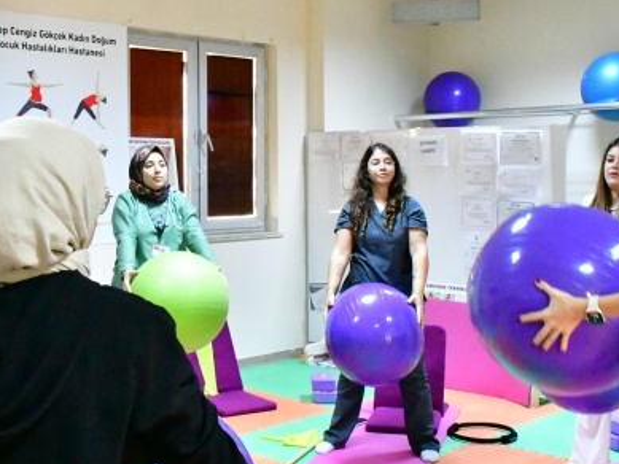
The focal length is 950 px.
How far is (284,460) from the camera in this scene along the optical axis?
4766 mm

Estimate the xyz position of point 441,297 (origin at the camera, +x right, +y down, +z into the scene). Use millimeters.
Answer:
(902, 451, 6616)

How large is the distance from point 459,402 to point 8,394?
4.91m

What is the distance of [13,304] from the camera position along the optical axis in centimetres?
141

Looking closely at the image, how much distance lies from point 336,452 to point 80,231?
11.7ft

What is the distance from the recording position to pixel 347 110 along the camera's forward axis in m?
7.59

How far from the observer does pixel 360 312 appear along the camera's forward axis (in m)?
4.17

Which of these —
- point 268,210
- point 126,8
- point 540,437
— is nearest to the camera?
point 540,437

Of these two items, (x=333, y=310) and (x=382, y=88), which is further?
(x=382, y=88)

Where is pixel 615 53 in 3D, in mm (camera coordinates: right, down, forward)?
(2215, -1305, 7014)

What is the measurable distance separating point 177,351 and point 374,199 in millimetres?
3422

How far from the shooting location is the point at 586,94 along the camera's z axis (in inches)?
275

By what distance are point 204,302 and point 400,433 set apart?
175 cm

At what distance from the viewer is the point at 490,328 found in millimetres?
2501

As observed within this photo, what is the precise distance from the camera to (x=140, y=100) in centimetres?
656

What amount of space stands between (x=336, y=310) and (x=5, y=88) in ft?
8.69

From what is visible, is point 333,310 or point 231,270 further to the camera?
point 231,270

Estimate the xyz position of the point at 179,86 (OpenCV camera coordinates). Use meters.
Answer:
(-0.94, -1.05, 6.79)

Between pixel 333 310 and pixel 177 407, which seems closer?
pixel 177 407

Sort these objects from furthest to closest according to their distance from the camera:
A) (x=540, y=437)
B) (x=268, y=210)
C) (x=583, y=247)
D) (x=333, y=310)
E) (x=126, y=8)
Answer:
(x=268, y=210), (x=126, y=8), (x=540, y=437), (x=333, y=310), (x=583, y=247)

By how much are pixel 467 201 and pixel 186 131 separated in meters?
2.05

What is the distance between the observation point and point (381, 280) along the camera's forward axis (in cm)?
469

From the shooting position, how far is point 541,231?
2.50 meters
